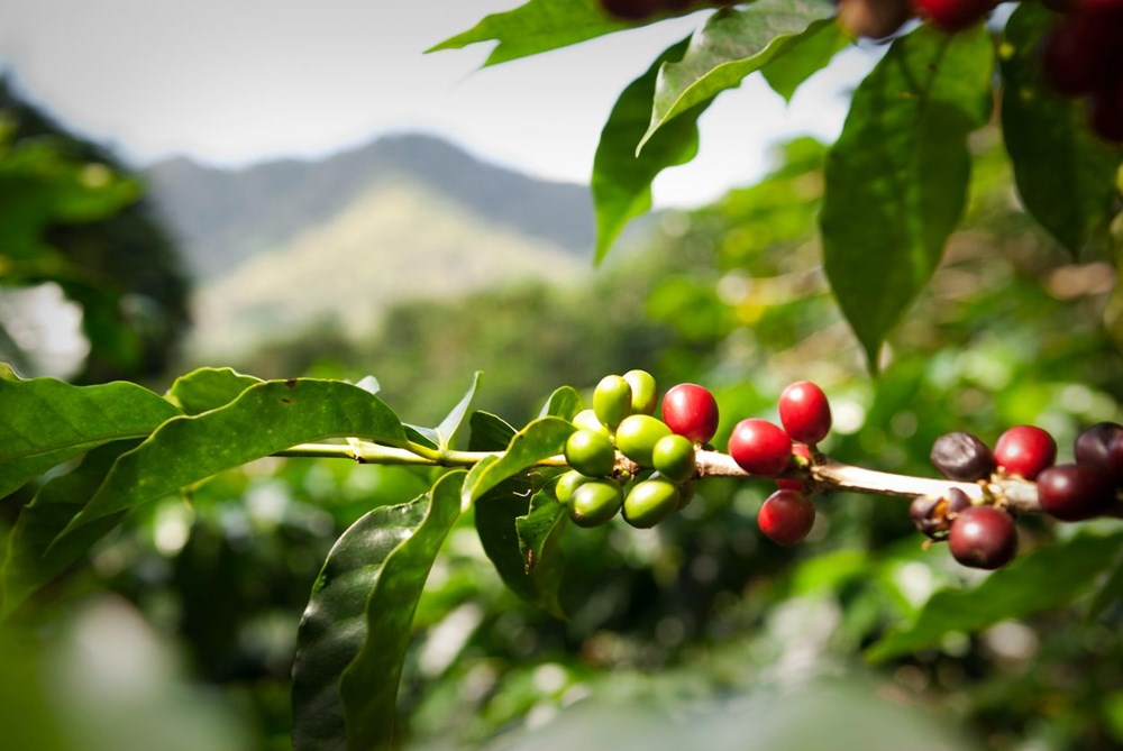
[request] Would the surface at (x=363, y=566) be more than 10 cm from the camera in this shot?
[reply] Yes
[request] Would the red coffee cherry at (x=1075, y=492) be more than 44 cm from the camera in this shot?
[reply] No
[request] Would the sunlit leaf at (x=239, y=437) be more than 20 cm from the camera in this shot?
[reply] Yes
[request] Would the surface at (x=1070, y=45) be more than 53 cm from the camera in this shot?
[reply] No
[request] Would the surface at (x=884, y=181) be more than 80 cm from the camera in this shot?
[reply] No
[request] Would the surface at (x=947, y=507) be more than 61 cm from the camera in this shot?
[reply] No
